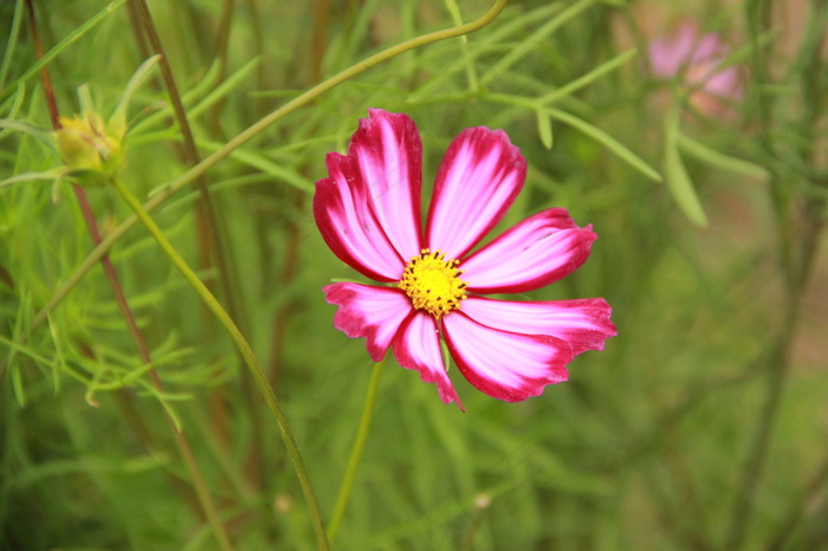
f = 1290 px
The pink cosmos flower at (439, 255) is approximately 7.1 centimeters in width.
Edge to edge, the green flower stem at (356, 453) spans 0.2 centimeters.
The actual distance between the flower petal at (548, 319) and the pink cosmos flower at (439, 255) is close to 3.6 centimeters.
Measured along its longest side, the flower petal at (548, 319) is about 3.4 centimeters.
The green flower stem at (356, 453) and the green leaf at (680, 175) sit about 12.9 centimeters from each other.
From the image, the width of the flower disc florets at (433, 283) is estimated at 1.5 centimeters.
Seen from the camera, of the green flower stem at (356, 453) and the pink cosmos flower at (439, 255) the further one is the pink cosmos flower.
